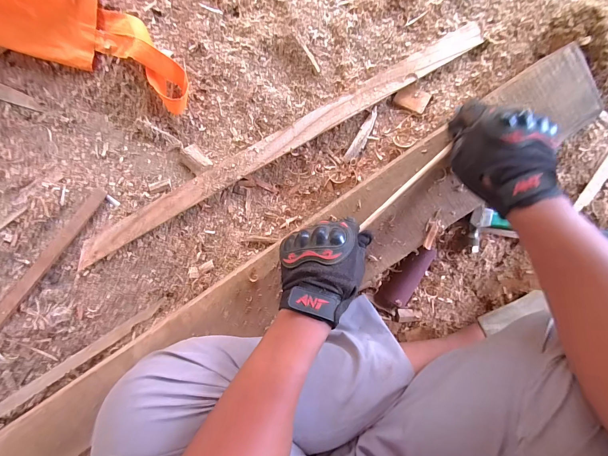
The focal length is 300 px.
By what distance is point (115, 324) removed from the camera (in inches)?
19.34

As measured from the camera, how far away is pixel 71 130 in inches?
19.10

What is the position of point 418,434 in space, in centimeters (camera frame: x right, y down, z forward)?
(13.7, 24.7, 35.7)

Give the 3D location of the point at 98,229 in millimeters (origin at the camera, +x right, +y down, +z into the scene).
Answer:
(-330, 3, 478)

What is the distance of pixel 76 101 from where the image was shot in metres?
0.477

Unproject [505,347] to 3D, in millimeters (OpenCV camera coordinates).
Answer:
(243, 144, 360)

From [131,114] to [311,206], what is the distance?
32.7 cm

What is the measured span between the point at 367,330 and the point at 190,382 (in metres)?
0.263

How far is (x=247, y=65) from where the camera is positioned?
47.3cm

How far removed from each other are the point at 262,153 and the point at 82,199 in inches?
11.75

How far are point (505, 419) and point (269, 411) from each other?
0.811 feet

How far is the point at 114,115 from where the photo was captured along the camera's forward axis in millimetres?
484

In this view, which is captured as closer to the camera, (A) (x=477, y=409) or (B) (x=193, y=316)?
(A) (x=477, y=409)

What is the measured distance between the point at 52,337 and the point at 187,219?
0.290 meters

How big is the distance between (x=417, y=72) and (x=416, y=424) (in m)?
0.498

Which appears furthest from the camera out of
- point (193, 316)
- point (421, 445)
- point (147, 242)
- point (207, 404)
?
point (147, 242)

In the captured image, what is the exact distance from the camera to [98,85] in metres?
0.470

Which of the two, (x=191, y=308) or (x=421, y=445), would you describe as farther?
(x=191, y=308)

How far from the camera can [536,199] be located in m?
0.303

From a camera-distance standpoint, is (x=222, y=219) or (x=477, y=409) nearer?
(x=477, y=409)

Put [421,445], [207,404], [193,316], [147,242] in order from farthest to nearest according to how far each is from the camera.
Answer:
[147,242]
[193,316]
[421,445]
[207,404]

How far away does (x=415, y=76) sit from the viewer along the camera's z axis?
1.534ft

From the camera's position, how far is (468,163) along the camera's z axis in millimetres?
348
